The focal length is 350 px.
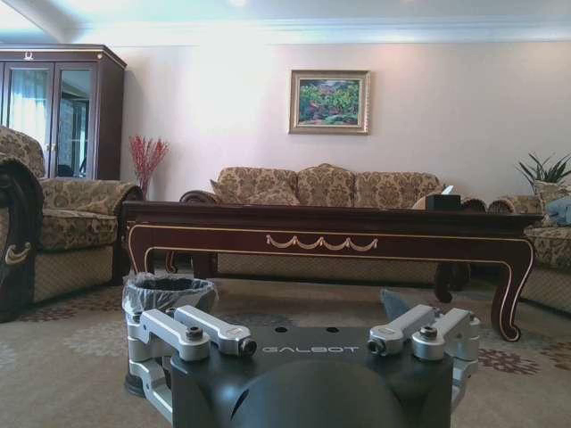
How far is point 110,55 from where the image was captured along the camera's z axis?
11.244 ft

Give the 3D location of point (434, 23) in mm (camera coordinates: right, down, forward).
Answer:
(1524, -1920, 3452)

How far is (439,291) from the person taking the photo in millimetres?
2085

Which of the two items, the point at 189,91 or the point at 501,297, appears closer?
the point at 501,297

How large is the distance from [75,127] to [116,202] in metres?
1.853

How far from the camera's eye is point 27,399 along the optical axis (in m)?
0.820

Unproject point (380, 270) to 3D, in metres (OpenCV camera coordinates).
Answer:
(0.718, 0.393, 2.521)

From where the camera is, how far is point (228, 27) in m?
3.644

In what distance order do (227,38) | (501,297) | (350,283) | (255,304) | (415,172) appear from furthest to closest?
(227,38), (415,172), (350,283), (255,304), (501,297)

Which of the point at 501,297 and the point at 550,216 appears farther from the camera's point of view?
the point at 550,216

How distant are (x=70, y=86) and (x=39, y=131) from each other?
550 millimetres

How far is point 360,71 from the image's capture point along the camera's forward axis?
3495 mm

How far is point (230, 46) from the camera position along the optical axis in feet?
11.960

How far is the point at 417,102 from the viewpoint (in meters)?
3.460

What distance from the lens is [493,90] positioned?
133.68 inches

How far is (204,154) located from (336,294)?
2173 millimetres

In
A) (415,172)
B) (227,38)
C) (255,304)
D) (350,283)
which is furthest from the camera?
(227,38)

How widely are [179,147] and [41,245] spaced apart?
7.519 feet

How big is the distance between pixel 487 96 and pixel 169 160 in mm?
3259

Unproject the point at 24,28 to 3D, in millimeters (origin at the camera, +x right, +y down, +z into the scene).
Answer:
(-2589, -1904, 3515)

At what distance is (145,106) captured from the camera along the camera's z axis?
12.205 ft

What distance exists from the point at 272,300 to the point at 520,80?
3.303 metres
